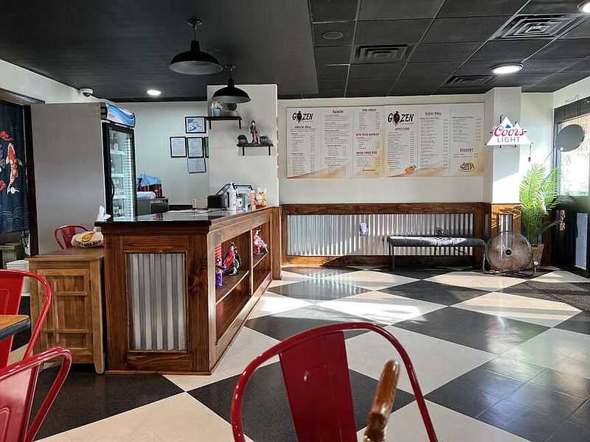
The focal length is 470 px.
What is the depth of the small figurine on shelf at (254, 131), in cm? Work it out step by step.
Edge pixels: (253, 120), (255, 143)
Actual size ≈ 29.7 cm
Size in pixels = √((255 - 253)² + (143 - 120)²) = 23 px
Depth = focal length · actual size / size in pixels = 470 · 29.7 / 23 = 606.9 cm
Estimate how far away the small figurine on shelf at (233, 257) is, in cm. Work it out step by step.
Edge pixels: (234, 243), (225, 272)
Actual size ≈ 29.0 cm
Size in pixels = √((234 - 225)² + (272 - 243)²) = 30 px
Depth = focal length · actual size / size in pixels = 470 · 29.0 / 30 = 454.3 cm
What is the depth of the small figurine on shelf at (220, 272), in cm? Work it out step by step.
Edge pixels: (219, 257), (219, 287)
Actual size ≈ 25.0 cm
Size in pixels = 287 - 257 = 30 px
Depth = focal length · actual size / size in pixels = 470 · 25.0 / 30 = 391.7 cm
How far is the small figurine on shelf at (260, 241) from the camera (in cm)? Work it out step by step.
Edge pixels: (259, 228), (261, 253)
Actual size ≈ 30.4 cm
Size in pixels = √((261 - 259)² + (253 - 228)²) = 25 px
Depth = focal length · actual size / size in pixels = 470 · 30.4 / 25 = 571.5 cm
